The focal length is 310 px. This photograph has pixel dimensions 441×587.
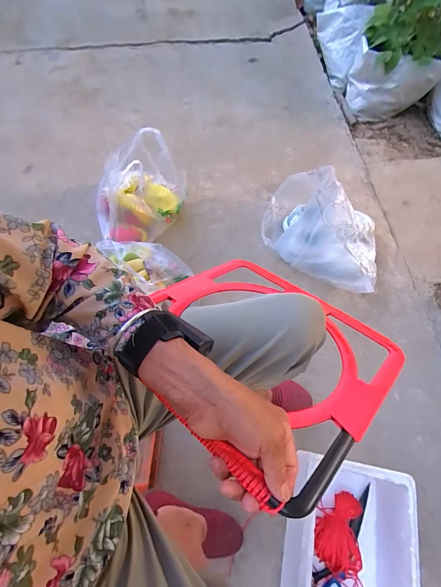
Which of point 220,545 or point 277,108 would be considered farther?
point 277,108

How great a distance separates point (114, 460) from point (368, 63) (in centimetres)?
158.5

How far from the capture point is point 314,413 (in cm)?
35.5

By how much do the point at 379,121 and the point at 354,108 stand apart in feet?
0.392

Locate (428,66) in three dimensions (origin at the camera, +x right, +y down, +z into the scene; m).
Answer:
(0.779, -0.853, 1.170)

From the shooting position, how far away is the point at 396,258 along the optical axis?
105.5cm

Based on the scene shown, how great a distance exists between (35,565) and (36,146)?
1518 mm

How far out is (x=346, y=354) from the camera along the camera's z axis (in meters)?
0.437

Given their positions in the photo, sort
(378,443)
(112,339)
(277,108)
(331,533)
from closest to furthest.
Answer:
1. (112,339)
2. (331,533)
3. (378,443)
4. (277,108)

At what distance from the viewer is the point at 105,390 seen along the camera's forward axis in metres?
0.363

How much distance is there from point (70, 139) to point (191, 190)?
0.619 metres

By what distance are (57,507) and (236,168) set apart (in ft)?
3.783

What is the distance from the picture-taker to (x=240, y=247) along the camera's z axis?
3.374ft

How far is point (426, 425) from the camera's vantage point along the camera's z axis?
0.820 meters

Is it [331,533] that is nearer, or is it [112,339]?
[112,339]

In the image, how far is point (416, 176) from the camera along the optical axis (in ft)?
3.967

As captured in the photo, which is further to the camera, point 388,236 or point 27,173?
point 27,173

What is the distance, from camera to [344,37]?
1.378 meters

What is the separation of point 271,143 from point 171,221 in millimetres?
583

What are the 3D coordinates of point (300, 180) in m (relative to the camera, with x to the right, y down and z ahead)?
(0.253, -0.357, 0.983)

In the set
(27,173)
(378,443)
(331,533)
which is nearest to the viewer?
(331,533)

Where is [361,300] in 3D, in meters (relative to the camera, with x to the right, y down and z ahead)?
(0.447, 0.022, 0.984)

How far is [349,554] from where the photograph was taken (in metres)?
0.677
